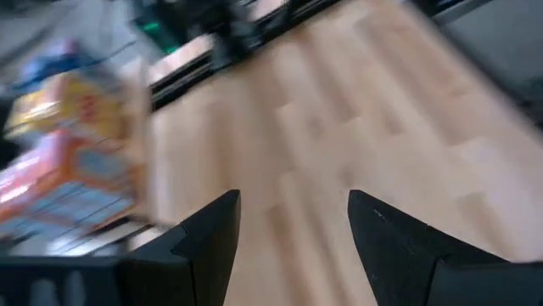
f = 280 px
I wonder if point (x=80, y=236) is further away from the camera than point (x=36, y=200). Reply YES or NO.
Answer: YES
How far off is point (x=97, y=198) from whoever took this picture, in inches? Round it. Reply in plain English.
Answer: That's 14 in.
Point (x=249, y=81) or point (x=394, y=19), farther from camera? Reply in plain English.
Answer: Point (x=249, y=81) sits farther back.
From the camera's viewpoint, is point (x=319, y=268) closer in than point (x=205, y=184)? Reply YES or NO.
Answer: YES
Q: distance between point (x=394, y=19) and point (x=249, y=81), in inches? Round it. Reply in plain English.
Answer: Somewhere around 13 in.
